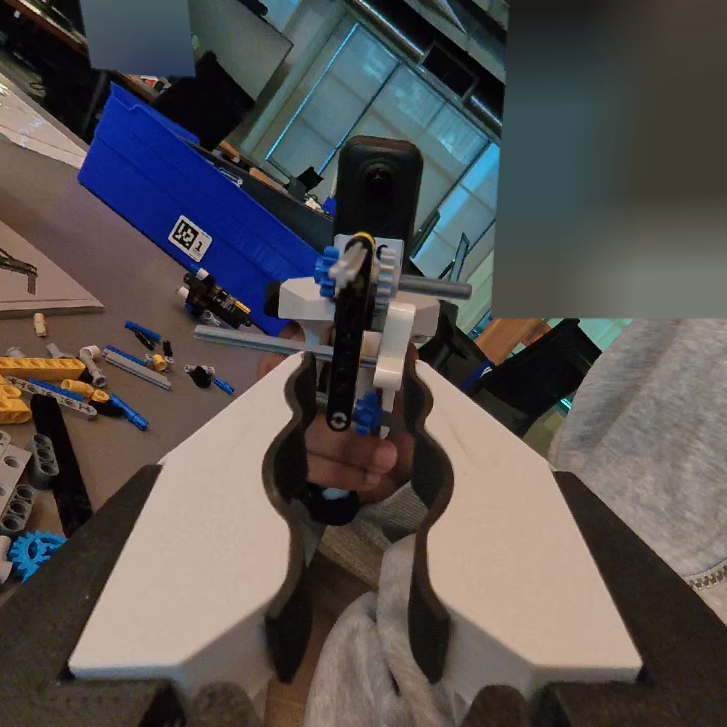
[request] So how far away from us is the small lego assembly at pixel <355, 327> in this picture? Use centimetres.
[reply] roughly 15.0cm
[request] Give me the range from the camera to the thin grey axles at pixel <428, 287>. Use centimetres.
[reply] roughly 15.4cm
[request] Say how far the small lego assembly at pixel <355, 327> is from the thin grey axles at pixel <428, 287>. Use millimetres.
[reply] roughly 24mm
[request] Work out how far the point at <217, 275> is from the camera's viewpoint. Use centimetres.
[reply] roughly 58.2cm
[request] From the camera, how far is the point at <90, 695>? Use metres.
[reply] roughly 0.058m
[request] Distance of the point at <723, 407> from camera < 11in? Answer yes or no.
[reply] yes
